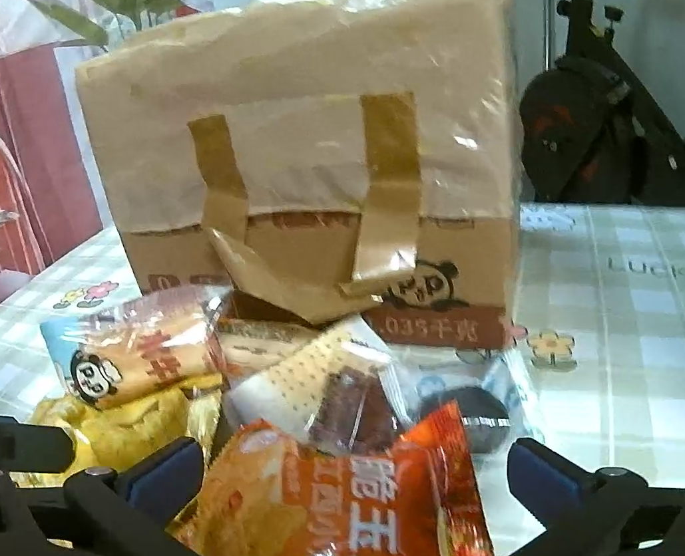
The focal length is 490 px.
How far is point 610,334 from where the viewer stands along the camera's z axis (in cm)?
29.6

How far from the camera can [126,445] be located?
7.65 inches

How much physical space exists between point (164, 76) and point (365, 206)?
149 mm

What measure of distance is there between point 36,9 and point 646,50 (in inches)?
60.21

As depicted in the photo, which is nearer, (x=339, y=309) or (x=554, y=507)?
(x=554, y=507)

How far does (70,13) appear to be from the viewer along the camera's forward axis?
0.61 meters

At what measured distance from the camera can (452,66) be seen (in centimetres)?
22.6

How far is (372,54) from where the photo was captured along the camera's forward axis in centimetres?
23.4

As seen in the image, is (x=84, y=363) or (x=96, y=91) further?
(x=96, y=91)

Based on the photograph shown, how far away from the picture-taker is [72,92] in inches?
25.68

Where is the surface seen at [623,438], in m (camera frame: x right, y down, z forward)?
(0.147, 0.081, 0.219)

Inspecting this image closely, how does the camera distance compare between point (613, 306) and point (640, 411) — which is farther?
point (613, 306)

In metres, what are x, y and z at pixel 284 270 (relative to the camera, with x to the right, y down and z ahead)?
(-0.038, -0.005, 0.325)

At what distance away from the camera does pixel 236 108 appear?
27.3cm

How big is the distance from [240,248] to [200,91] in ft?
0.33

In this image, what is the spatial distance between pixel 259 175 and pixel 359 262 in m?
0.09

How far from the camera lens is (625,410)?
23.6 centimetres

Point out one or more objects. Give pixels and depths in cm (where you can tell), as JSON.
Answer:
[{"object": "orange chip bag", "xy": [357, 499]}, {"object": "dark round sweet", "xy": [480, 413], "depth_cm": 23.6}, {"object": "exercise bike", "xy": [656, 114], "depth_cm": 100.4}, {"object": "cracker packet", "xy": [304, 380], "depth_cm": 26.8}]
